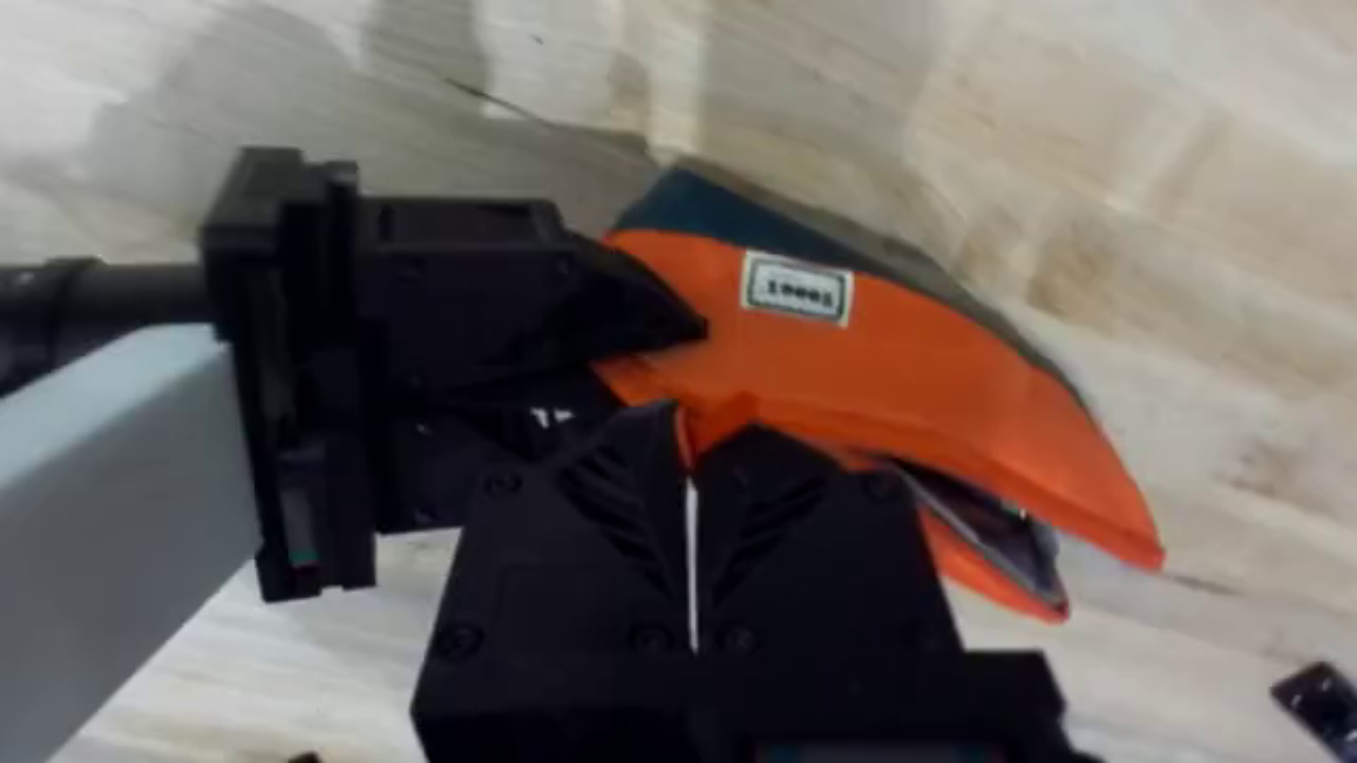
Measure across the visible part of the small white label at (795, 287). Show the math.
Physical size ≈ 3.7 cm
Edge pixels: (743, 278), (852, 298)
Apparent size = √((852 - 743)² + (298 - 278)²) = 111 px
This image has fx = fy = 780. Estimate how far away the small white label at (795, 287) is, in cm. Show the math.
Distance = focal length · physical size / apparent size = 780 · 3.7 / 111 = 26.0 cm
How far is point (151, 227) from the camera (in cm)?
28.3
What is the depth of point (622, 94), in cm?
26.5
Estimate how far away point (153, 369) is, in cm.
14.8
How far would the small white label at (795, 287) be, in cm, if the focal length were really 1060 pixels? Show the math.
Distance = focal length · physical size / apparent size = 1060 · 3.7 / 111 = 35.3 cm
